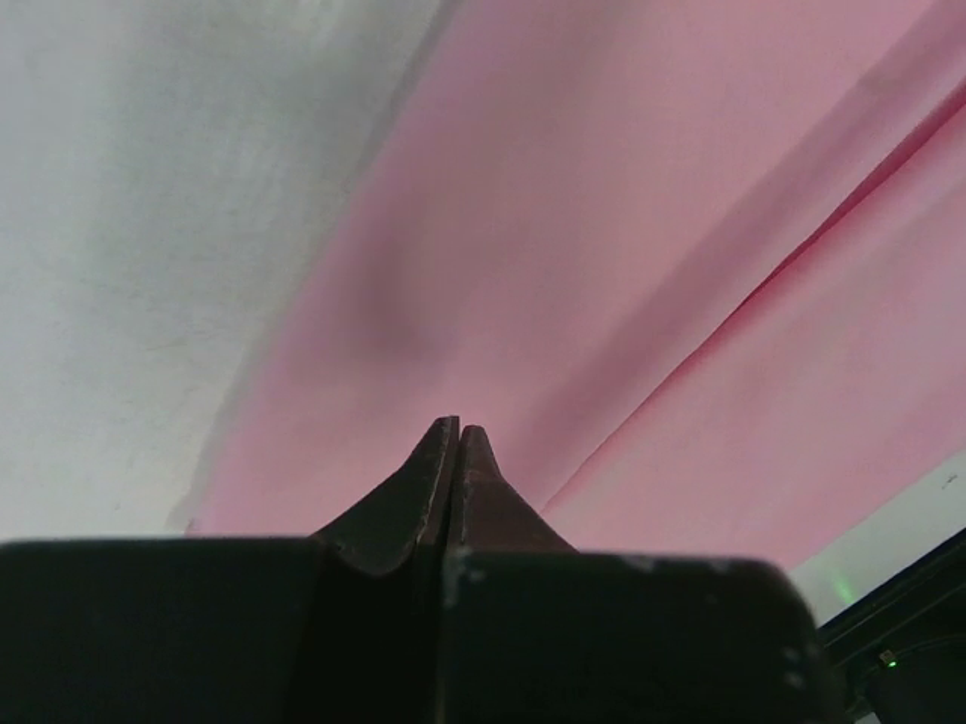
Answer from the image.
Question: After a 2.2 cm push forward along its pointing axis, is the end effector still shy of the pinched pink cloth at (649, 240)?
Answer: yep

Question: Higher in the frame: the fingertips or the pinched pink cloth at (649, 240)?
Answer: the pinched pink cloth at (649, 240)

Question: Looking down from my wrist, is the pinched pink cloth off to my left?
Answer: nope

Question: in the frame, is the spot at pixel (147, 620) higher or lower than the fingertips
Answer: lower

